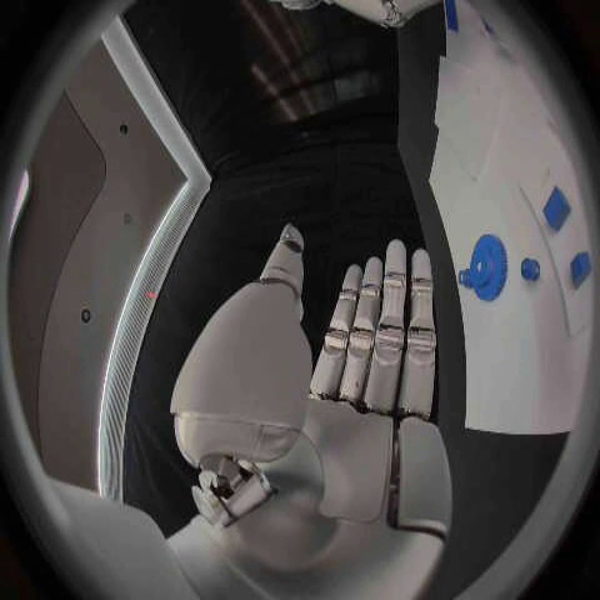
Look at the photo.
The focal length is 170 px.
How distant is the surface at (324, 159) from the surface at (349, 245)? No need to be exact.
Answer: 69 cm.
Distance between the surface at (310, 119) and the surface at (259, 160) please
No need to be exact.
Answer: 57 cm.
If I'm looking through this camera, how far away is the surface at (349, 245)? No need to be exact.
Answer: 77 cm.
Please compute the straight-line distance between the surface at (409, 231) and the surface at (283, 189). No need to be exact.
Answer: 82 cm.
